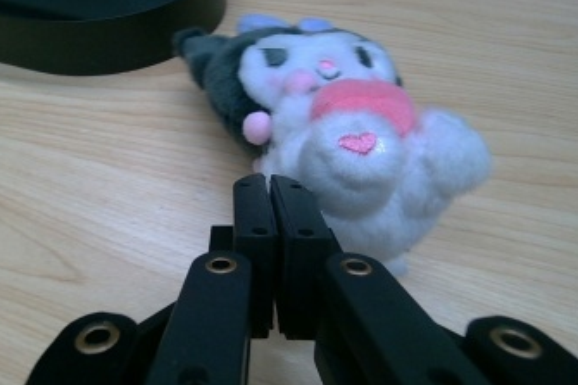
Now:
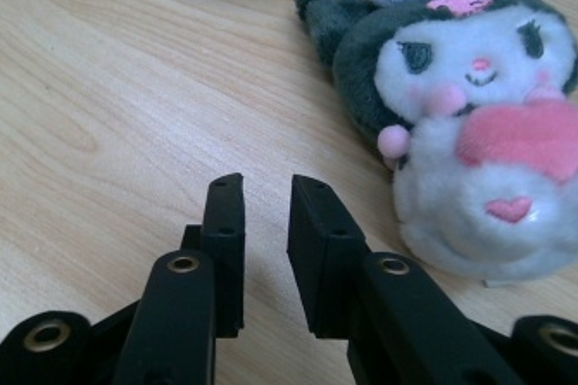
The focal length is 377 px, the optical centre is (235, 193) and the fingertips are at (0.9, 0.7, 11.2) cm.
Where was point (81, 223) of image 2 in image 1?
out of view
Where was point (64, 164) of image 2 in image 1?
out of view
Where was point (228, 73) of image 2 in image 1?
[104, 144]
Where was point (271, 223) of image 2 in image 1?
[148, 271]
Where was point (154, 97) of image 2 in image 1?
[33, 178]
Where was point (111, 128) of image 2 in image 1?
out of view
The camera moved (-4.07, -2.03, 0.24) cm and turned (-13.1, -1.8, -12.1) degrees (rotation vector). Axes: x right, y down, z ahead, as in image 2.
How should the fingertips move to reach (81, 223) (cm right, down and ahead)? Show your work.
Same point in image 1: out of view, so can't triangulate
Depth by eye: about 12.6 cm
Right of the camera = (x - centre x) * depth / focal length = (81 - 235) * 12.6 / 377 = -5.1 cm
Down from the camera = (y - centre y) * depth / focal length = (223 - 193) * 12.6 / 377 = 1.0 cm
Offset = (right, down, depth) - fingertips = (-5.1, 1.0, 12.6) - (0.9, 0.7, 11.2) = (-6.0, 0.3, 1.4) cm
Would closing now pinch that exact spot? no
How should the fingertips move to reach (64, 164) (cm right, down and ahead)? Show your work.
Same point in image 1: out of view, so can't triangulate
Depth by eye: about 13.4 cm
Right of the camera = (x - centre x) * depth / focal length = (64 - 235) * 13.4 / 377 = -6.1 cm
Down from the camera = (y - centre y) * depth / focal length = (164 - 193) * 13.4 / 377 = -1.0 cm
Offset = (right, down, depth) - fingertips = (-6.1, -1.0, 13.4) - (0.9, 0.7, 11.2) = (-7.0, -1.7, 2.2) cm
Would closing now pinch that exact spot? no
